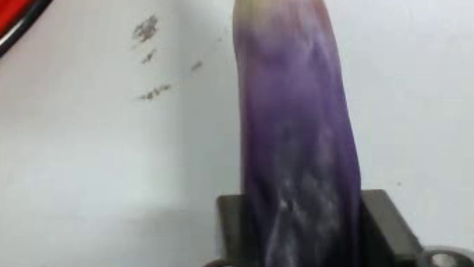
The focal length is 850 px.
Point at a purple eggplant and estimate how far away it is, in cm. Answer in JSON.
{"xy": [301, 164], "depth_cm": 18.6}
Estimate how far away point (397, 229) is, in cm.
17.2
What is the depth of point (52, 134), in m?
0.252
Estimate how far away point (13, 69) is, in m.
0.255
